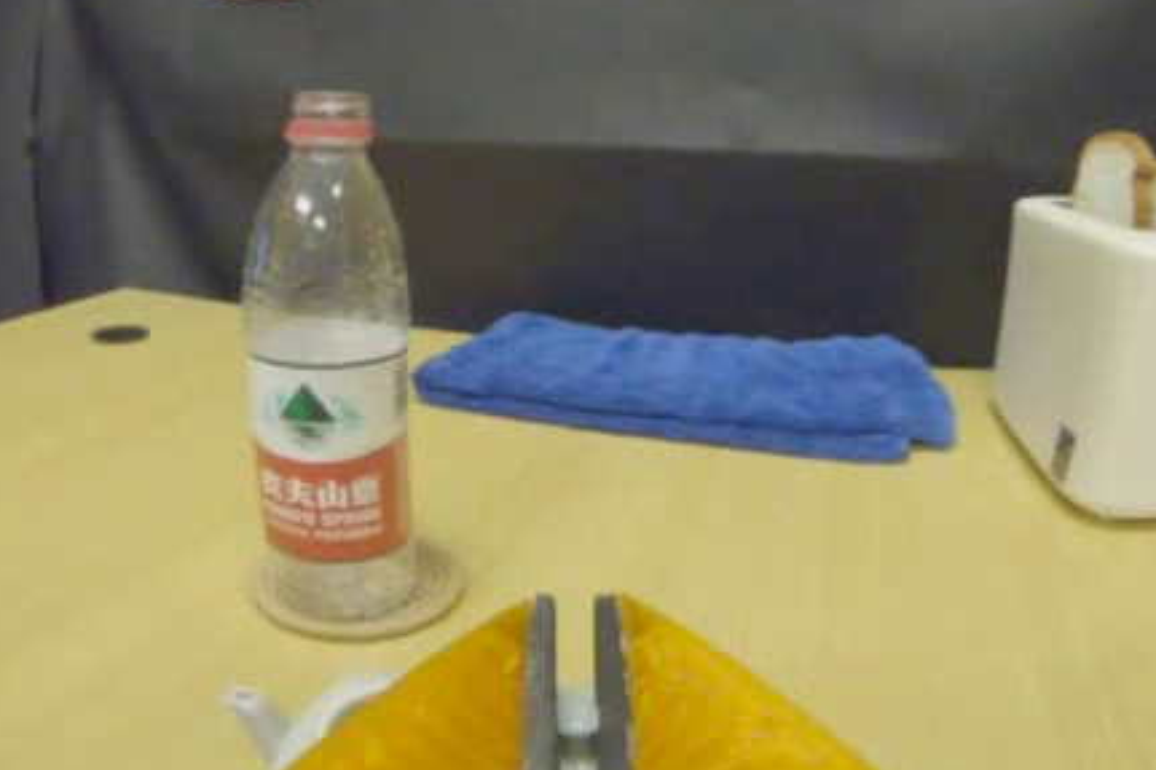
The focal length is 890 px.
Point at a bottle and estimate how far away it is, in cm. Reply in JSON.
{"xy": [323, 245], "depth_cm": 29.8}
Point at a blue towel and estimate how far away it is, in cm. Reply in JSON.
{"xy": [835, 398], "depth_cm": 57.6}
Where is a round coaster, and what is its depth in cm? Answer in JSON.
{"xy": [430, 599], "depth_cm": 34.7}
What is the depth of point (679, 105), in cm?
70.8
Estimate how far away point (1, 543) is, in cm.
36.6
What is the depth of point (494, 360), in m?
0.658
